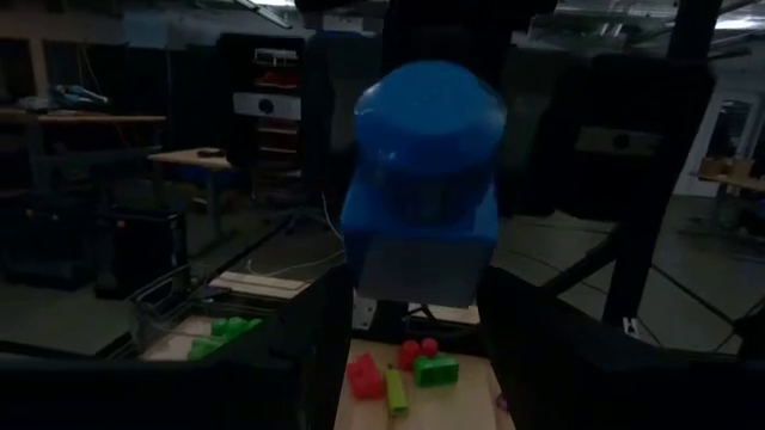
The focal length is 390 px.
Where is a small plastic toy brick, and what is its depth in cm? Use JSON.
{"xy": [397, 394], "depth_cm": 52.5}
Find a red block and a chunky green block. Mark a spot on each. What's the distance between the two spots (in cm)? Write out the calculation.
Red block: at (365, 378), depth ~ 53.4 cm
Chunky green block: at (436, 370), depth ~ 56.9 cm
Gap in the image plane ~ 10.4 cm
Depth gap = 56.9 - 53.4 = 3.5 cm
Straight-line distance = sqrt(gap in the image plane**2 + depth gap**2) = sqrt(10.4**2 + 3.5**2) = 11.0 cm
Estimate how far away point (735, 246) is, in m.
4.381
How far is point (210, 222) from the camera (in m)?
3.402
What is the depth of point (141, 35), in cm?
394.1
